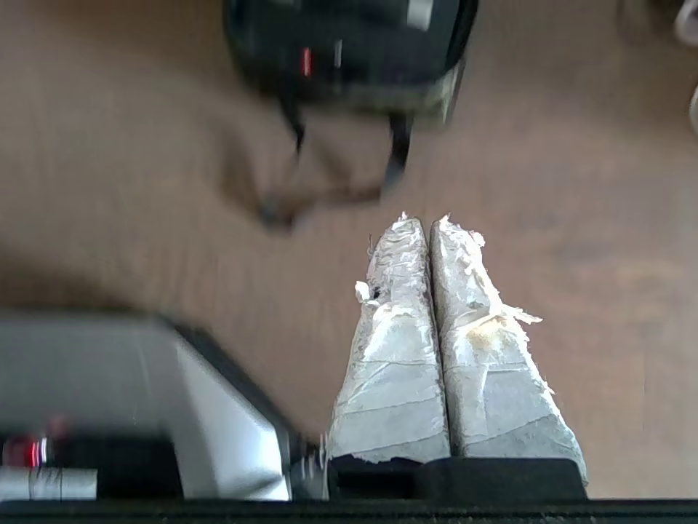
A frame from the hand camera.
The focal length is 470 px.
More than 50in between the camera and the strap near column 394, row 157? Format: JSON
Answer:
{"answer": false}
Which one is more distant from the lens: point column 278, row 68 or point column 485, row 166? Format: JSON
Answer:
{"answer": "point column 485, row 166"}
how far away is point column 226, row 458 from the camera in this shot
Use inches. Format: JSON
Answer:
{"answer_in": 16.8}
